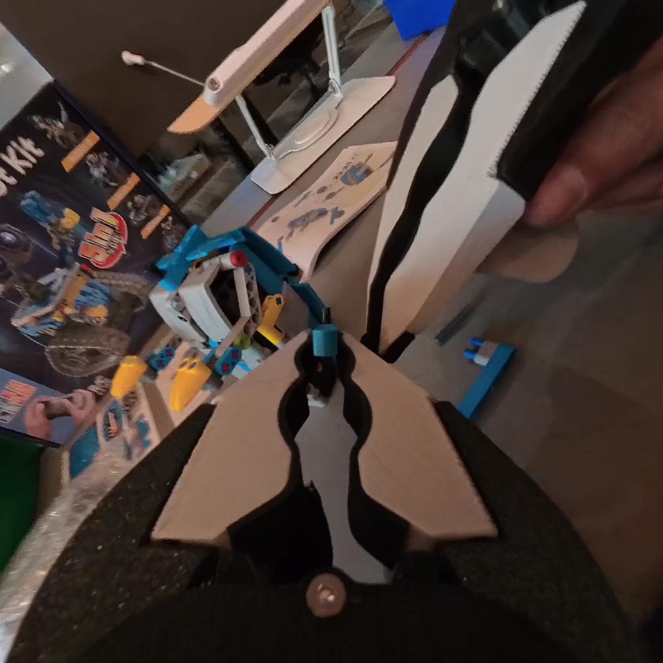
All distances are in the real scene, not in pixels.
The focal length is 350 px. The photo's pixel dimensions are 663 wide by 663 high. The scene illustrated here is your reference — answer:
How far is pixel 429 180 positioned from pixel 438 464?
10.4cm

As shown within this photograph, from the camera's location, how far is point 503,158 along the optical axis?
9.5cm

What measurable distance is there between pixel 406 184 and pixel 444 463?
0.103 meters

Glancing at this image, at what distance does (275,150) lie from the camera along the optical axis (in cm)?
61.1

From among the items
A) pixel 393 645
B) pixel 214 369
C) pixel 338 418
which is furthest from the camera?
pixel 338 418

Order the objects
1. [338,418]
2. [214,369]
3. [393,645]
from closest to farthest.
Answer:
[393,645], [214,369], [338,418]

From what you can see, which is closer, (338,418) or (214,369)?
(214,369)

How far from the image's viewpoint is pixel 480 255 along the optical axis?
108mm

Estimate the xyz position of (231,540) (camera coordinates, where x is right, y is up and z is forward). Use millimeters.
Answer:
(-18, -37, 60)

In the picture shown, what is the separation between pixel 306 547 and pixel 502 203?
174 mm

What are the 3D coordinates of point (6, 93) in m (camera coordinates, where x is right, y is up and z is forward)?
(-2.549, 1.848, 2.980)

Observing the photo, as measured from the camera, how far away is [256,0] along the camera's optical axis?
40.4 centimetres

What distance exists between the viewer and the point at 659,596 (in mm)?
106

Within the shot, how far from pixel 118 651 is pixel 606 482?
0.163 meters

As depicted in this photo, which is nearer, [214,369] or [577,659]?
[577,659]

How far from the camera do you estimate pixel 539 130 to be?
9.0 centimetres

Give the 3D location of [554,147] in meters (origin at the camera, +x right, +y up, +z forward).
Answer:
(0.057, 0.046, 0.096)

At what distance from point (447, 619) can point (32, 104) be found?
47.9 centimetres

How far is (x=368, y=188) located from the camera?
368mm

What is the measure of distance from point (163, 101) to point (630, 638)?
1.705 ft

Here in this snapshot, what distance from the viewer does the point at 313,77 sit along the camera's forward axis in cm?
258.0

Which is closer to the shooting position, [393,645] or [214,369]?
[393,645]

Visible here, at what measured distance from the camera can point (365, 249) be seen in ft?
1.042
